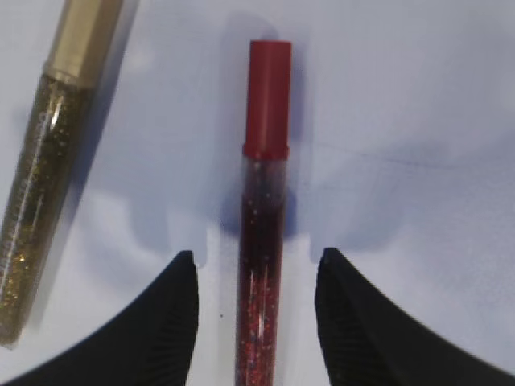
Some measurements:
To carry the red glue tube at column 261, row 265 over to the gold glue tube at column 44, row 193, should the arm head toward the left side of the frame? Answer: Yes
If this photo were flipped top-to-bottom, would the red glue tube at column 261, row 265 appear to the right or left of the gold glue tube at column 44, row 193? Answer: Right
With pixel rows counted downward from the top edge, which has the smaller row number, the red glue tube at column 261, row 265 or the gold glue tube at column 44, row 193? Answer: The gold glue tube
